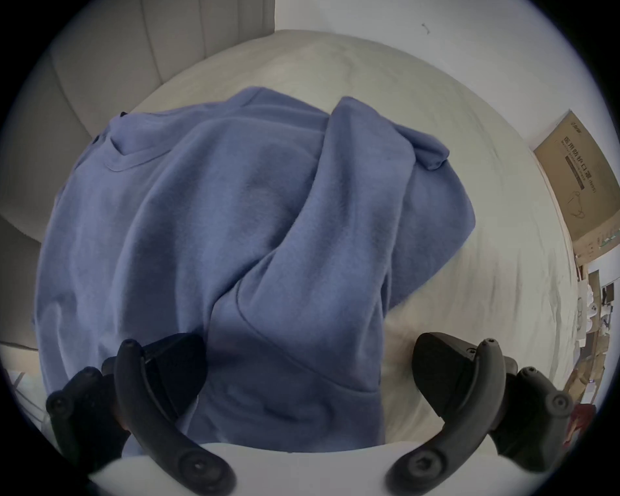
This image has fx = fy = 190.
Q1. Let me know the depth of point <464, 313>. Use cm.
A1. 9.3

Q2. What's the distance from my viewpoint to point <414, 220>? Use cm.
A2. 9.2

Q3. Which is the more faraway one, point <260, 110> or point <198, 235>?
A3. point <260, 110>

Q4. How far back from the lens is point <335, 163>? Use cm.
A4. 8.6

